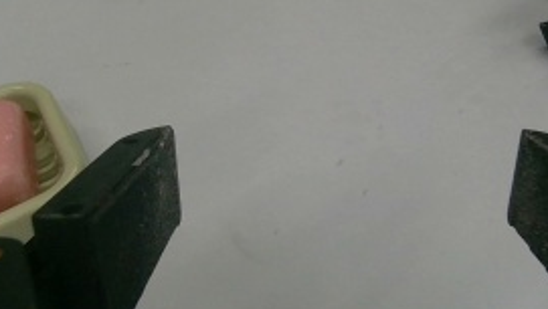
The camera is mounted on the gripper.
Prompt: Please tell me the depth of the surface at <31, 120> as seen from the camera. Answer in millimetres.
Response: 234

Prompt: How far is the dish at <59, 122> from me, looking through this camera in millimetres?
Response: 216

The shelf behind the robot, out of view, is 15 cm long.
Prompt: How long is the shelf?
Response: The shelf is 15 cm long.

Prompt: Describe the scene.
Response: Two black gripper fingers are open over a pale, lightly marked surface. At the left, partly out of view, a cream dish with a ridged inside holds a pink block. A small dark object is cut off at the upper right edge.

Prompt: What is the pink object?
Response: Likely a bar of soap

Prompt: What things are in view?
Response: Pink block, cream dish, black gripper fingers, pale surface, dark object at the edge

